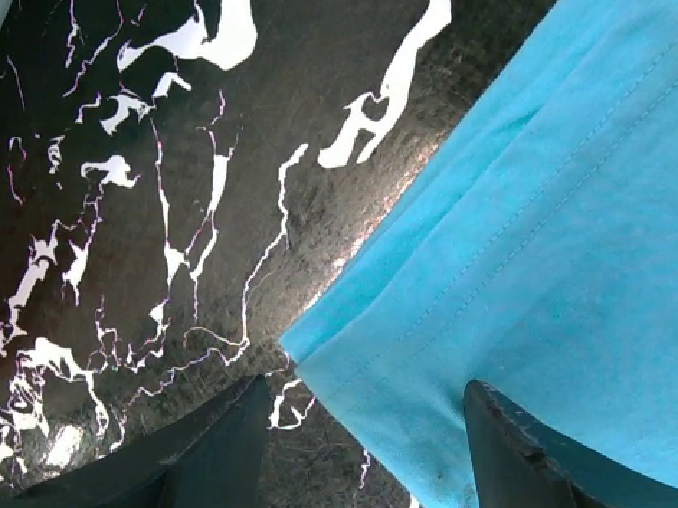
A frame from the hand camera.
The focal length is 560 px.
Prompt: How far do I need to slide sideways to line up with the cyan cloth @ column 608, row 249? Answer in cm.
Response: 5.8cm right

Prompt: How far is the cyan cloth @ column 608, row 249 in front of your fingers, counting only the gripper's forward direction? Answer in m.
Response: approx. 0.018m

